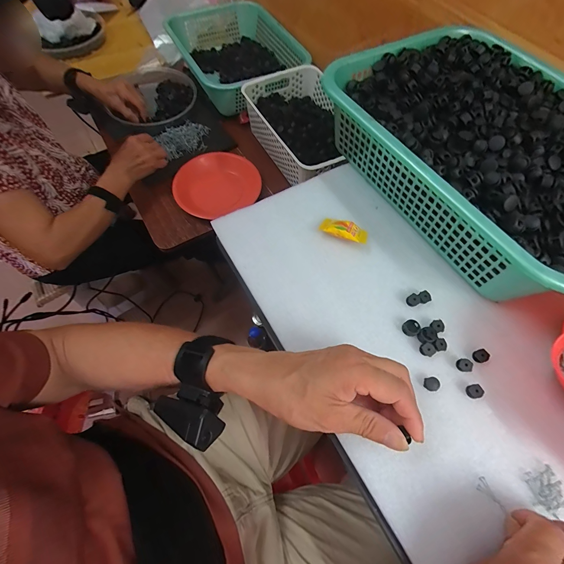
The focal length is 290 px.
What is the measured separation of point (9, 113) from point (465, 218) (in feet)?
2.667

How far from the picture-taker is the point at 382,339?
324 mm

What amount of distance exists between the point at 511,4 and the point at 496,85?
0.488ft

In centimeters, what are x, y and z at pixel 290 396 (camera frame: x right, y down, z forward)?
(0.7, 9.1, 23.5)

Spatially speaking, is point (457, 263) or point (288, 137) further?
point (288, 137)

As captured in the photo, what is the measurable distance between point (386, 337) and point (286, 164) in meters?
0.480

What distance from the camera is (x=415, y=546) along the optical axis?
241mm

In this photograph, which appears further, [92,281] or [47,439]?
[92,281]

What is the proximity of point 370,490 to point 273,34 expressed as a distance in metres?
1.138

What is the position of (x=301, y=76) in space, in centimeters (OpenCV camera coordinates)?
(5.1, -53.0, 75.9)

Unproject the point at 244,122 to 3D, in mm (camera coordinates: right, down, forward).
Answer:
(-102, -438, 810)

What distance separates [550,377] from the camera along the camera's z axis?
29.9 cm

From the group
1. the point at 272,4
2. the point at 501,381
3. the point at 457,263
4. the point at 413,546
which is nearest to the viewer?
the point at 413,546

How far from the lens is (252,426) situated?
1.443 feet

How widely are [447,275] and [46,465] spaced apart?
437mm

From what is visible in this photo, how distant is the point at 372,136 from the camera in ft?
1.150

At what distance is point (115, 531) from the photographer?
0.795 ft

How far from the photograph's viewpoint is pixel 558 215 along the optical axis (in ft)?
0.967

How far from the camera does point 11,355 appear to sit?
0.875 feet

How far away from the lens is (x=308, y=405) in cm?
23.2

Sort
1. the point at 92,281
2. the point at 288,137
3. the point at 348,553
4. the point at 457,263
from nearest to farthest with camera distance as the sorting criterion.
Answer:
the point at 457,263 → the point at 348,553 → the point at 288,137 → the point at 92,281

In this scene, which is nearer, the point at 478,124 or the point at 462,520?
the point at 462,520

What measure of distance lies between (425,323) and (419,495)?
0.163 meters
